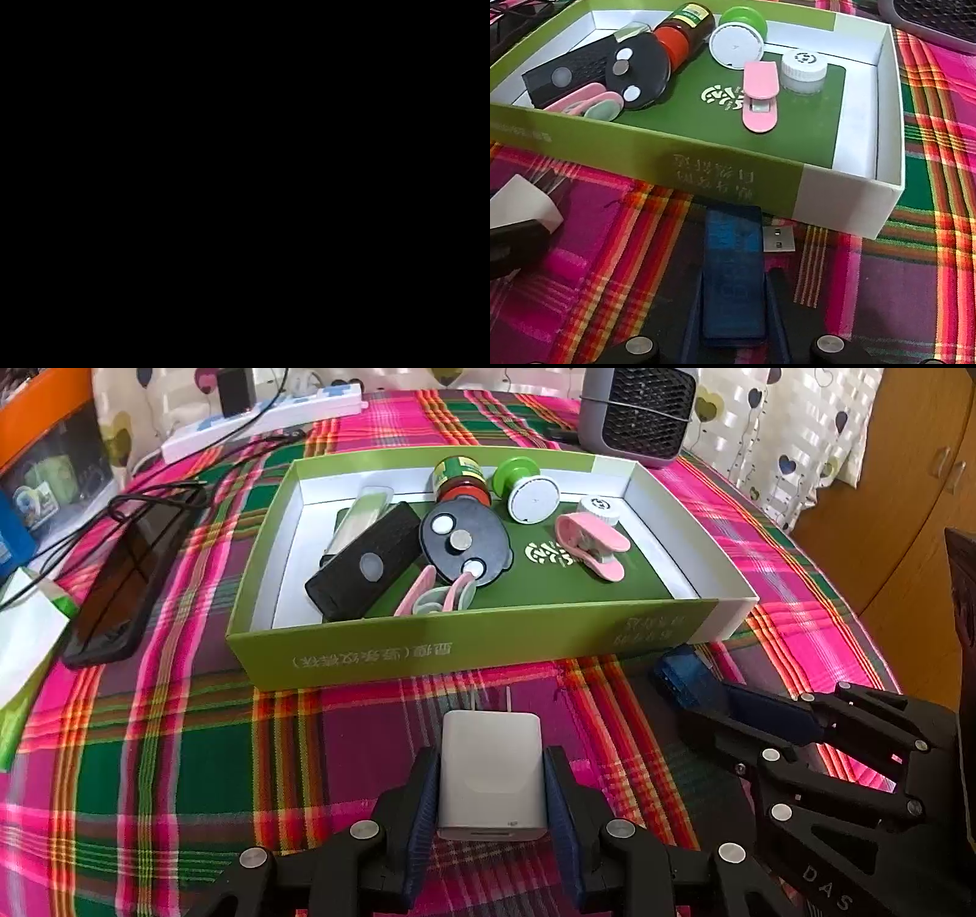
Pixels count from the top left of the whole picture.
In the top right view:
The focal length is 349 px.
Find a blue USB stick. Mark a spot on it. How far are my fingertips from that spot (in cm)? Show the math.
Where the fingertips would meet: at (732, 287), depth: about 12.9 cm
Blue USB stick: at (735, 265), depth: about 11.9 cm
Forward = object depth - fingertip depth = 11.9 - 12.9 = -1.0 cm
Right of the fingertips: about 0.1 cm
Down from the fingertips: about -1.1 cm
Straight-line distance = sqrt(forward^2 + right^2 + down^2) = sqrt((-1.0)^2 + 0.1^2 + (-1.1)^2) = 1.5 cm
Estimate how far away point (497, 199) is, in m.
0.133
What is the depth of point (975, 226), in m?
0.138
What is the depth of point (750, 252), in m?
0.123
